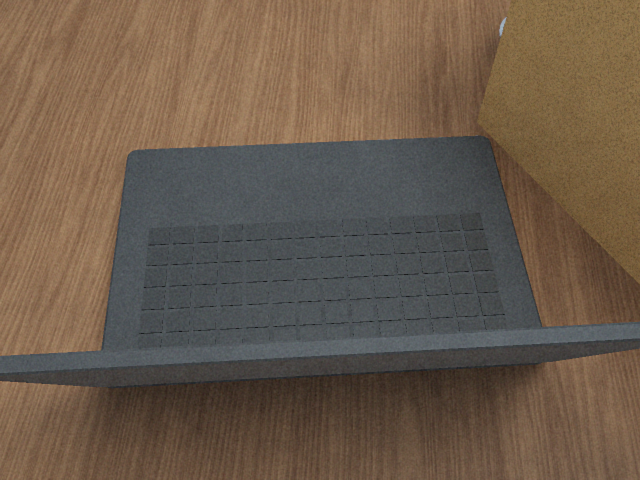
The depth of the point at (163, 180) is 55.4 cm.
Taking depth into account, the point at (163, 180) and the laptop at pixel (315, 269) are 15.4 cm apart.
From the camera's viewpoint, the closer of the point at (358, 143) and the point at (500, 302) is the point at (500, 302).
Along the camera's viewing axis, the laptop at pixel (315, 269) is 50.5 cm out.
